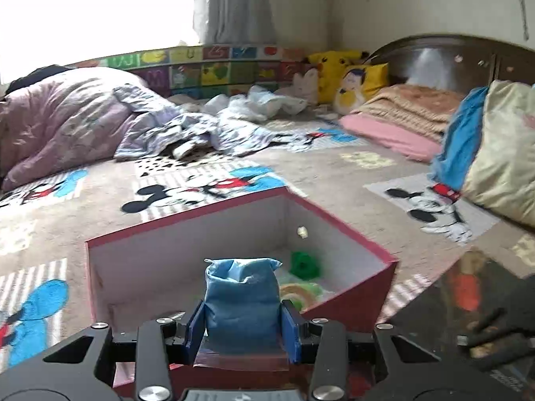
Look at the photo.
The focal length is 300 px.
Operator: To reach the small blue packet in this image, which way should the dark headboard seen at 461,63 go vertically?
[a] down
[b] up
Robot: [a] down
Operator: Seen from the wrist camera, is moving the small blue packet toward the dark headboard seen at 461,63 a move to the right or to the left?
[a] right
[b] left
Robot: [a] right
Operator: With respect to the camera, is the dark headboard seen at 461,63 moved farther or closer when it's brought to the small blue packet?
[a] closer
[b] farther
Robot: [a] closer
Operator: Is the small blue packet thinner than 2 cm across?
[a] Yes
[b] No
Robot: [b] No
